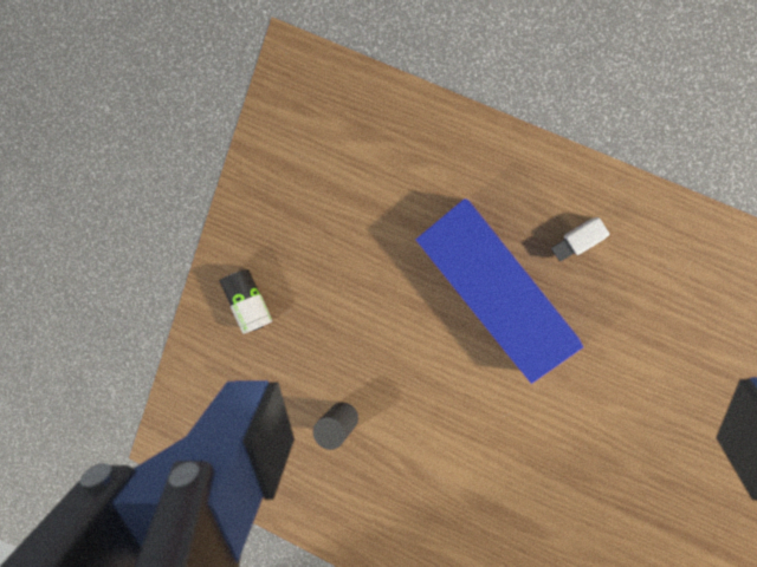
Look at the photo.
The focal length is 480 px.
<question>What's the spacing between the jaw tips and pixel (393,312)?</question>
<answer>304 millimetres</answer>
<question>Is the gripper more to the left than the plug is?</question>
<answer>Yep</answer>
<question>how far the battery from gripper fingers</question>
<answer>343 millimetres</answer>
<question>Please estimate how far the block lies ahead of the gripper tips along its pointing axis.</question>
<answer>226 millimetres</answer>
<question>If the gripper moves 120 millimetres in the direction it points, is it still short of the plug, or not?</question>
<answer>Yep</answer>
